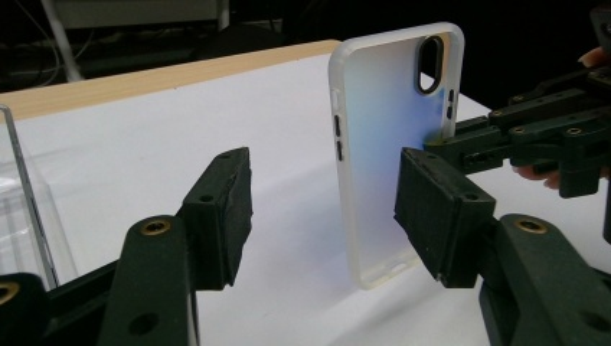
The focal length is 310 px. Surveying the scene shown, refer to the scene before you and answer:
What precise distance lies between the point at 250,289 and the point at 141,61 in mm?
1778

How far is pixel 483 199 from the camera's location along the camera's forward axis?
7.2 centimetres

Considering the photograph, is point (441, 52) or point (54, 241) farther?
point (54, 241)

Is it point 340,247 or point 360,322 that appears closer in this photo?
point 360,322

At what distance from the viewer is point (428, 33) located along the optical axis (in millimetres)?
149

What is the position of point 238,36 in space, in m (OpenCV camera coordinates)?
(-0.218, -0.449, 1.028)

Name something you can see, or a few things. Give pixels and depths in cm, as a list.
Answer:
- case (392, 144): 17.3 cm

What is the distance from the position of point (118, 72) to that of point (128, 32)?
1.484 ft

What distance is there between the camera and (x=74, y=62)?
4.389 feet

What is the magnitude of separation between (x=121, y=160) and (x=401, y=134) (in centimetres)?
25.3

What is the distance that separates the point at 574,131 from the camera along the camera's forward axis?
15.0cm

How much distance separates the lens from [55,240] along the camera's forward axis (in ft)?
0.734

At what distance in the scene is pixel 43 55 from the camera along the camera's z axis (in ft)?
4.853

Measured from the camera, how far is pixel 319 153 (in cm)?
34.4

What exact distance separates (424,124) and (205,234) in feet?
0.469

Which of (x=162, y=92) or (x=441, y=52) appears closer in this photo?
(x=441, y=52)

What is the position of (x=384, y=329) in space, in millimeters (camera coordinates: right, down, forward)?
(55, 109, 215)

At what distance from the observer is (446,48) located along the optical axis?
0.514ft
